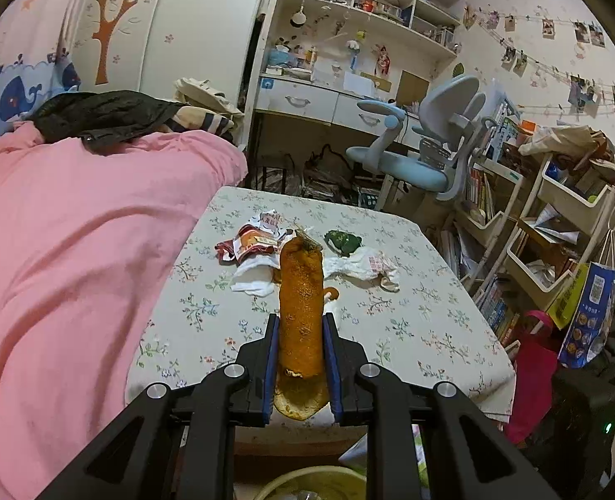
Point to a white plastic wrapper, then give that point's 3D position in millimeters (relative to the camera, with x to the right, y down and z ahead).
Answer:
(366, 266), at (87, 24, 372)

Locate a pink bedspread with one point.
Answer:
(71, 245)

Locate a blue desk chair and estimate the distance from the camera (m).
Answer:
(424, 154), 0.796 m

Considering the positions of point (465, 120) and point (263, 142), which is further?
point (263, 142)

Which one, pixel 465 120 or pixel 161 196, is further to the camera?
pixel 465 120

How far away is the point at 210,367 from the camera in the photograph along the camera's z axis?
0.670 ft

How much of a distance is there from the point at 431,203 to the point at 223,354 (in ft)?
3.790

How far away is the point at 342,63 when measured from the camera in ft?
4.770

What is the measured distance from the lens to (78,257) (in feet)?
0.636

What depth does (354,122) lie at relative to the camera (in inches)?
49.75

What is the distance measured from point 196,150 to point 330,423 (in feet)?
2.356

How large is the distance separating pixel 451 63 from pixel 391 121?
4.514 ft

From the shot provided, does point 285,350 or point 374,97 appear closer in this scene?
point 285,350

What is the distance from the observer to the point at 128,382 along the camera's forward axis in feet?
0.535

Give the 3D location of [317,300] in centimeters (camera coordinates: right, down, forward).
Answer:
(0.5, 2.4, 12.1)

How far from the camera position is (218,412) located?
0.058 metres

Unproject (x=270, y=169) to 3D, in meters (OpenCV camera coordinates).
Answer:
(-0.233, -0.516, 1.570)

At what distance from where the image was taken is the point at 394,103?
1.629 meters

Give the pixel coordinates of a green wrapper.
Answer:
[343, 241]

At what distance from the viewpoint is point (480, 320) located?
1.142 ft

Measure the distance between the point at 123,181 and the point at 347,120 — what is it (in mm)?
1198
